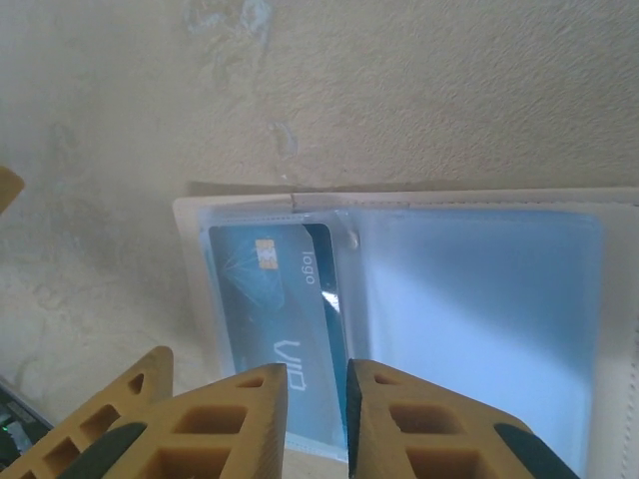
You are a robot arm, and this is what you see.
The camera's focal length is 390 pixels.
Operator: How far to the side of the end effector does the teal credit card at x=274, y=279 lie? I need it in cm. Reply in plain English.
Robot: Taken left-right from the claw, the teal credit card at x=274, y=279 is located 1.7 cm left.
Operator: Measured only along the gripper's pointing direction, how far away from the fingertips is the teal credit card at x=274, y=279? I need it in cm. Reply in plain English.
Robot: Along the gripper's pointing direction, the teal credit card at x=274, y=279 lies ahead of the fingertips by 5.3 cm.
